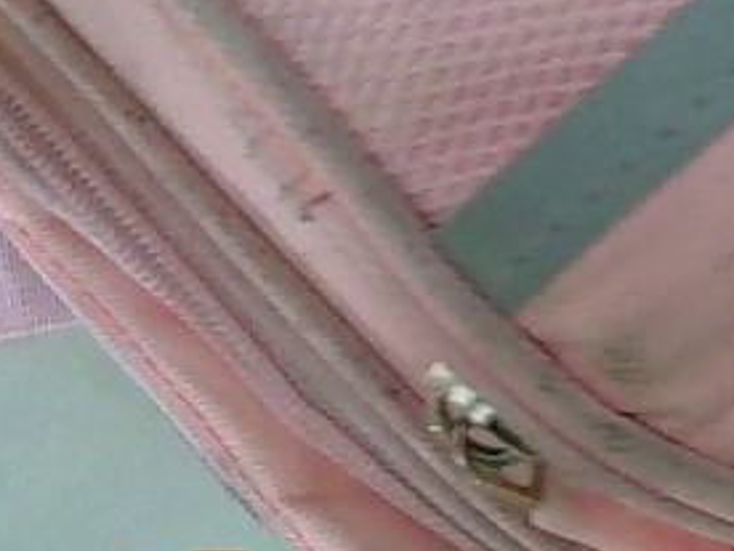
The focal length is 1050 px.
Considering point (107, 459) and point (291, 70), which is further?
point (107, 459)

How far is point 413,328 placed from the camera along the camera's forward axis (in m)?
0.095

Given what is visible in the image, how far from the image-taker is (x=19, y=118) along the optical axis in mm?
109

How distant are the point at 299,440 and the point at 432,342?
31mm

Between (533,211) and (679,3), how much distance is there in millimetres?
21

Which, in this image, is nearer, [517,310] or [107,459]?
[517,310]

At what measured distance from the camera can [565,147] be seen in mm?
86

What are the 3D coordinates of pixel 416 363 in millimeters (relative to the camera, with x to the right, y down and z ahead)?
(5, 8, 95)

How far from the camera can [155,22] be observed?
9.7 centimetres

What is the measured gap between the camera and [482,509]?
100 millimetres

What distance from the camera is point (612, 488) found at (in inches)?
3.56

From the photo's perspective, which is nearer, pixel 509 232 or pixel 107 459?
pixel 509 232

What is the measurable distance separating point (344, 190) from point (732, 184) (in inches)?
1.30

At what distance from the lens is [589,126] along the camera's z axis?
0.279 feet

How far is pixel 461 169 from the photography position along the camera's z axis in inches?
3.54

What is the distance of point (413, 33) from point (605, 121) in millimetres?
18

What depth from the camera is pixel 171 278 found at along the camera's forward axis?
109 millimetres

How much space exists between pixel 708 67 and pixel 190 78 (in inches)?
1.83

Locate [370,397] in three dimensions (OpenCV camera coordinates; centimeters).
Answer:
(0.1, 1.2, 10.1)

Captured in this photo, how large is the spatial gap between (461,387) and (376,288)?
1.2 cm

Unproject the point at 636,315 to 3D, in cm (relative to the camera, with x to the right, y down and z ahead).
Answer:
(2.3, 0.3, 8.7)
